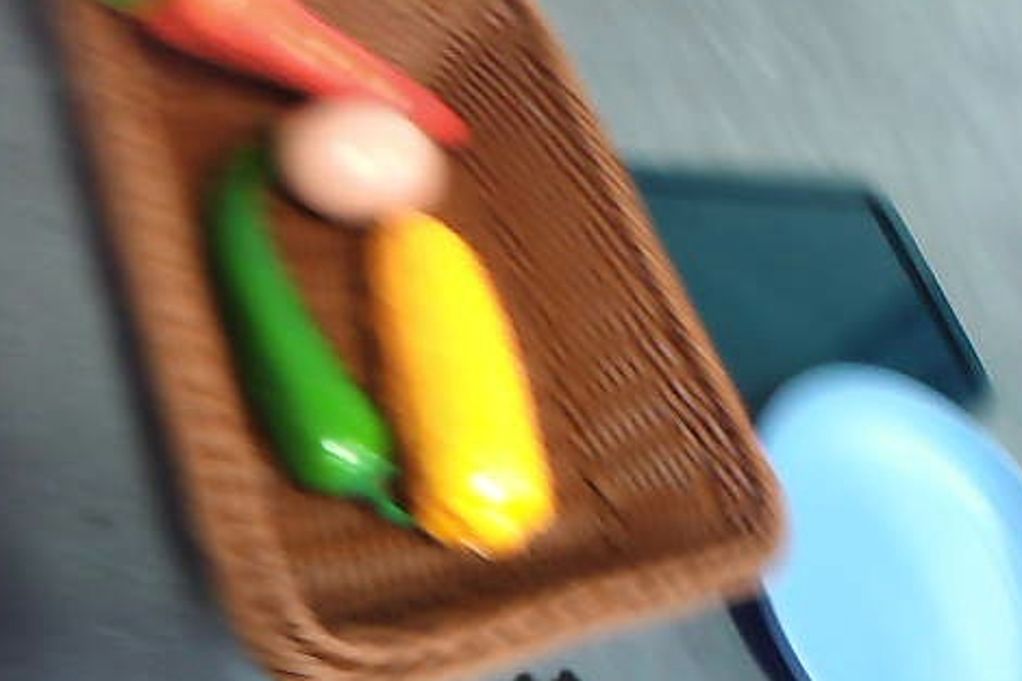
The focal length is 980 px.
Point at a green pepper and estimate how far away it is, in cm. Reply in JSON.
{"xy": [292, 353], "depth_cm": 31.1}
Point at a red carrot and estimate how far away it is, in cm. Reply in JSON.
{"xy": [279, 22], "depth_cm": 35.0}
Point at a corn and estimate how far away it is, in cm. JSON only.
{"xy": [459, 379], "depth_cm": 31.8}
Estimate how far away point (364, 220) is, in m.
0.373
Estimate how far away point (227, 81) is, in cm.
38.9
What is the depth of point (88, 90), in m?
0.299
